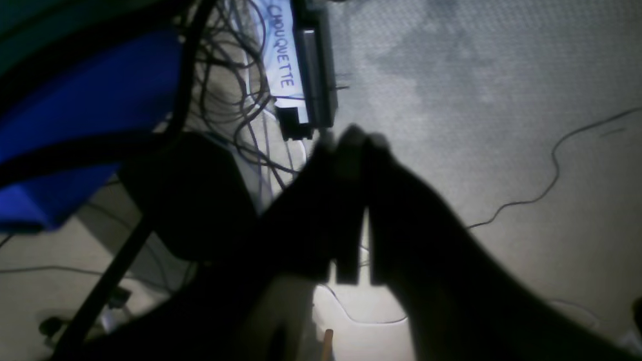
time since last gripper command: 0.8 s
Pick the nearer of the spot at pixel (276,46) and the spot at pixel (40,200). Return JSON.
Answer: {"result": "spot at pixel (40,200)"}
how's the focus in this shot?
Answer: blurry up close, sharper on the surface behind
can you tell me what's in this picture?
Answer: a blurry dark gripper hangs over a pale grey surface with a tangle of thin wires, a black item with a handwritten white label, and something blue and black on the left.
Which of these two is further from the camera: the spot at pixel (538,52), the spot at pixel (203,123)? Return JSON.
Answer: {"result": "spot at pixel (203,123)"}
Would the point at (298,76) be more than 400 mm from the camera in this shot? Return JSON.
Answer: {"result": true}
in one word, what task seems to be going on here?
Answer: unclear
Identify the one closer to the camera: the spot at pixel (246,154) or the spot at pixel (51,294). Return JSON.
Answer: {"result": "spot at pixel (246,154)"}
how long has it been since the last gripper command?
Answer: it's been 0.8 s since the last gripper command.
